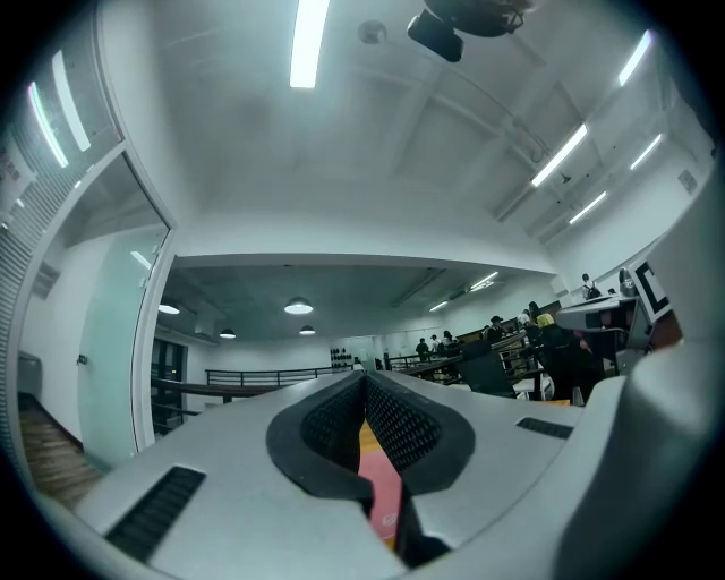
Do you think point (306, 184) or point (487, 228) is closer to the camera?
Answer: That's point (306, 184).
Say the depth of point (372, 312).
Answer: Looks like 7.10m.
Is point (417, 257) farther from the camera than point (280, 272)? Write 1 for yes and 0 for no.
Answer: 0
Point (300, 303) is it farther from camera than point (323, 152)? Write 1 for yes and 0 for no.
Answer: 1
